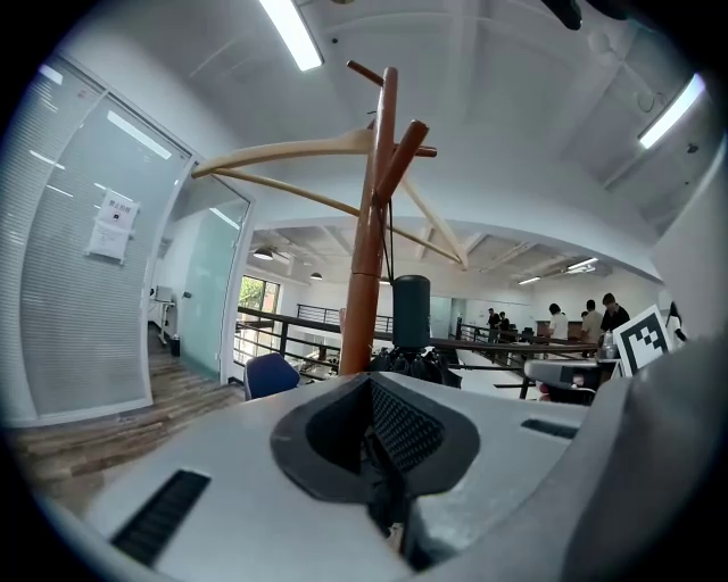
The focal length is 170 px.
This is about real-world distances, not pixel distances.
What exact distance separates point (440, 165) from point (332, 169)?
54.82 inches

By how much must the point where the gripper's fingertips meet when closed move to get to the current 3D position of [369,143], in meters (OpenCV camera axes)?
(-0.003, -0.272, 0.104)

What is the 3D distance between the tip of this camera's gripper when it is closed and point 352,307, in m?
0.069

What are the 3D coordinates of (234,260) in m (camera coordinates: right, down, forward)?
(-1.575, -0.338, 1.772)

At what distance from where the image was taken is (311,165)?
83.36 inches

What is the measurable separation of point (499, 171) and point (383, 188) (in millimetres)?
2557

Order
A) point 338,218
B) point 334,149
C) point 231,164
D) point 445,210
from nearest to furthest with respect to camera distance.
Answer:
point 231,164
point 334,149
point 445,210
point 338,218

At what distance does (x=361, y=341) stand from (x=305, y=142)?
26.1cm

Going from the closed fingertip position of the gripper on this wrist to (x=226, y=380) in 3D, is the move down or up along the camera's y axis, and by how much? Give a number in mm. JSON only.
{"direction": "down", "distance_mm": 1091}

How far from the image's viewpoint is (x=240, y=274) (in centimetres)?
186.3

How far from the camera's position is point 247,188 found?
5.700ft

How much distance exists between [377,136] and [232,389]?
2.575 metres

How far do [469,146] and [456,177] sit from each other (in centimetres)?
65.5

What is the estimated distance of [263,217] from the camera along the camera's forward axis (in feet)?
6.854

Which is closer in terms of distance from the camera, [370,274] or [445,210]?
[370,274]

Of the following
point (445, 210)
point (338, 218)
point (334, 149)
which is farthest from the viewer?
point (338, 218)

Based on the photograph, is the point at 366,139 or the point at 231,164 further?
the point at 366,139

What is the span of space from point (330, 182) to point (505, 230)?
2148mm

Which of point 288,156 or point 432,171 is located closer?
point 288,156

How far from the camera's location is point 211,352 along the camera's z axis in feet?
5.432

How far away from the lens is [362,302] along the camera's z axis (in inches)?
6.50

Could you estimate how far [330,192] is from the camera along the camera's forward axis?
1959 mm

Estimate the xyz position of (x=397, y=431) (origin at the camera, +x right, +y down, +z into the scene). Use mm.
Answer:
(17, 77, 77)

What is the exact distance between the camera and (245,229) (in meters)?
1.841

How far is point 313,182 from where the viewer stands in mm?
2051

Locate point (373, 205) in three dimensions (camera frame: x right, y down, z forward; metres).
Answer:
(0.009, -0.091, 0.175)

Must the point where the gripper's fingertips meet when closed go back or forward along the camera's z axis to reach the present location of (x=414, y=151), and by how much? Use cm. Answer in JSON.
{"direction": "forward", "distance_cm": 2.2}
